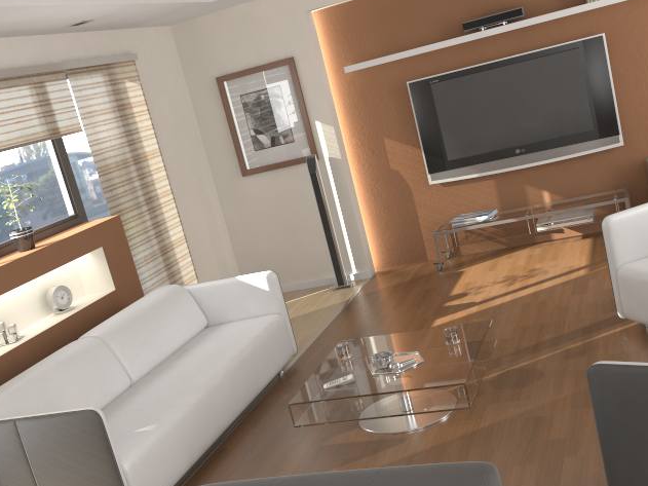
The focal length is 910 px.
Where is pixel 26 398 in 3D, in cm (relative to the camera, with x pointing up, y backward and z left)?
(-77, -446, 148)

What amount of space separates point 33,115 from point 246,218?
2642 mm

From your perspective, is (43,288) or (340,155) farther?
(340,155)

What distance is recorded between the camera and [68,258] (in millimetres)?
5899

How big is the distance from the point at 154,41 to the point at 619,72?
3.77 metres

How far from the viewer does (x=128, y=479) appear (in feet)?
13.3

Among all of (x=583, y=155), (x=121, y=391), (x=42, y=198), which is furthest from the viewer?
(x=583, y=155)

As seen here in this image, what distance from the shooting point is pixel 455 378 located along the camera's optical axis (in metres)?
4.23

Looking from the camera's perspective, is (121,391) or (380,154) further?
(380,154)

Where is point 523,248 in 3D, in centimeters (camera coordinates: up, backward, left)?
(-5, -767, -167)

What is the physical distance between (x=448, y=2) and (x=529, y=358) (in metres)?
3.53

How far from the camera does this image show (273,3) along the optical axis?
7.69 m

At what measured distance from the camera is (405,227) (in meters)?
8.08

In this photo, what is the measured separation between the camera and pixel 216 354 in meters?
5.35

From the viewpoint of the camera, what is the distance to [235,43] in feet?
25.8

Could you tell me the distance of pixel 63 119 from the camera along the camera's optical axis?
6267 mm

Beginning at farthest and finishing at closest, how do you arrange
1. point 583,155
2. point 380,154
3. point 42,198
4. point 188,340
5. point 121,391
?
point 380,154 → point 583,155 → point 42,198 → point 188,340 → point 121,391

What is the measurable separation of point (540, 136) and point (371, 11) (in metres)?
1.74

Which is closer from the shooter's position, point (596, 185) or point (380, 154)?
point (596, 185)

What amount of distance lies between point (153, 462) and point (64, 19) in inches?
117

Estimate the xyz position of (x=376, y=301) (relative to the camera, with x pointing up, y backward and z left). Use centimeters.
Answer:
(-46, -716, -41)

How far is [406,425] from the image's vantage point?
4573mm

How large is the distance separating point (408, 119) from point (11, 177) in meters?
3.36
